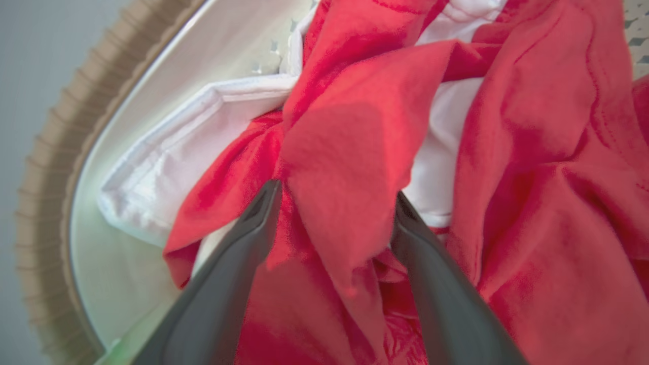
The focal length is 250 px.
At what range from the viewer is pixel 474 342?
0.184ft

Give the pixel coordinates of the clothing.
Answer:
(345, 168)
